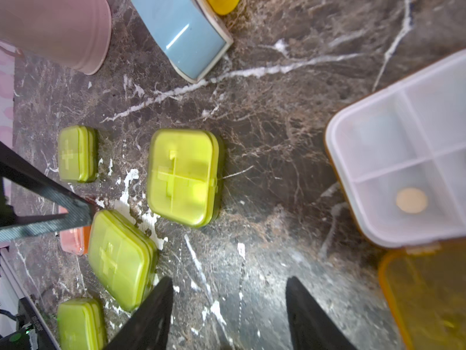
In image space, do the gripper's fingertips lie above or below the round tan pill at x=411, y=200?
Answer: Below
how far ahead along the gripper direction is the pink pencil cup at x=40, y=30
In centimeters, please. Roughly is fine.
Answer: 18 centimeters
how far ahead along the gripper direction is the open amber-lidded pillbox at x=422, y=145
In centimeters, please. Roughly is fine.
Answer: 2 centimeters
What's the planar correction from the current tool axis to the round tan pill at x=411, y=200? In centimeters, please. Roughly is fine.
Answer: 8 centimeters to the right, then 4 centimeters up
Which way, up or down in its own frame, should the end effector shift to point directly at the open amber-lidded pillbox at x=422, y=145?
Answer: Up
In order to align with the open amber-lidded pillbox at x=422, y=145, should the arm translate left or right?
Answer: Right
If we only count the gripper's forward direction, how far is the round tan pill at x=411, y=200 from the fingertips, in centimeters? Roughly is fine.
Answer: 1 centimeter
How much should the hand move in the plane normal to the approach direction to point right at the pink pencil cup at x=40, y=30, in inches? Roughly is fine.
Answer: 8 inches to the left, then 5 inches up
